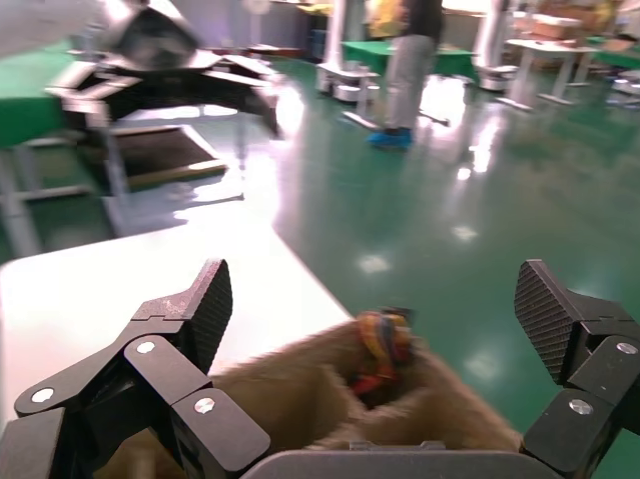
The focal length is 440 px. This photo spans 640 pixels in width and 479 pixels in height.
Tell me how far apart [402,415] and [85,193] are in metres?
2.475

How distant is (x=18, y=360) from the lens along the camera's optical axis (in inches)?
30.44

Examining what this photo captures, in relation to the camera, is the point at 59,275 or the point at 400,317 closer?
the point at 400,317

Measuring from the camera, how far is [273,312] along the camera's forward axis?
88.7 cm

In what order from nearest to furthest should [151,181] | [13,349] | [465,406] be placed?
1. [465,406]
2. [13,349]
3. [151,181]

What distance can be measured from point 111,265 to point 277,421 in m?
0.680

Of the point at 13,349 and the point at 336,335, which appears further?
the point at 13,349

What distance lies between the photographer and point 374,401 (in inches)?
18.49

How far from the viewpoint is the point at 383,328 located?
0.432m

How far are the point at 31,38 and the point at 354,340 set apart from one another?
0.512 metres

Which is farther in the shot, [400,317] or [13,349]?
[13,349]

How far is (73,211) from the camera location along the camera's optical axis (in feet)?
7.547

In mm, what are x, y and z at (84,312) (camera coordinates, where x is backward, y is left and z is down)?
(-870, 456, 143)

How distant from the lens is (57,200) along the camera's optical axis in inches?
94.04

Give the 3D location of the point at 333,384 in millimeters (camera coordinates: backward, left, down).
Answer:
(-450, -14, 150)

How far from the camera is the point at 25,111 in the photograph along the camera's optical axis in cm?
123.8

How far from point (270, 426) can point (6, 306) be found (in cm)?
67.8

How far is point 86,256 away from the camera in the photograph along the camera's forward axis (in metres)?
1.011

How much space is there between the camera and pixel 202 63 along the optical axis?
0.352 m

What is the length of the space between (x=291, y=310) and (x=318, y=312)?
5.5cm

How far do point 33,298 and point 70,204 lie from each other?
166.3cm

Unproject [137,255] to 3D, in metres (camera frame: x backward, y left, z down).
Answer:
(-1.029, 0.418, 0.037)

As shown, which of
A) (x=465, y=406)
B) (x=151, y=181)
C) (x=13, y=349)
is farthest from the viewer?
(x=151, y=181)
